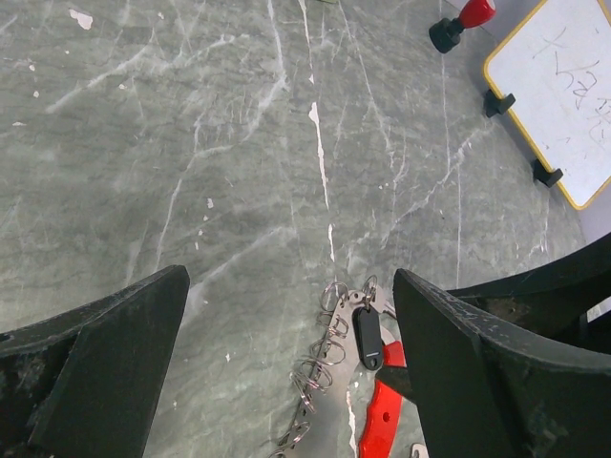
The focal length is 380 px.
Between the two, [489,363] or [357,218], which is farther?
[357,218]

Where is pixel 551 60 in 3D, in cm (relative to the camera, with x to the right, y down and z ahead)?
(35.6, -24.7, 53.3)

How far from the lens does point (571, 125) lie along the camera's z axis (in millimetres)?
561

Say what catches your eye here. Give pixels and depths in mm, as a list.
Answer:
- black-tagged key [368, 337]: 291 mm

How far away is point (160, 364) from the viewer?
4.88 inches

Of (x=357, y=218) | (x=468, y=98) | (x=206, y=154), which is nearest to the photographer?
(x=206, y=154)

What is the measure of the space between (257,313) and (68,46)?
0.197m

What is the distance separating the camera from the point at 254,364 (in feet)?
0.767

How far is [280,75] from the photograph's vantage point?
12.35 inches

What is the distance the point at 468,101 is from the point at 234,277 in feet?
1.449

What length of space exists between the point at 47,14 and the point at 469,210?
424 mm

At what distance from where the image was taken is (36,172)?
0.191 m

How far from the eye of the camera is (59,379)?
74 millimetres

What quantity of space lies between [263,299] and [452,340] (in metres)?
0.173

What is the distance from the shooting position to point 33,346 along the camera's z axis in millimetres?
70

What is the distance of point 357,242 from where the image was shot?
1.035 ft

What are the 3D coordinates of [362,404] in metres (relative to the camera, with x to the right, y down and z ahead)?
(0.043, 0.128, 0.275)

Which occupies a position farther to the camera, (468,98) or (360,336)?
(468,98)
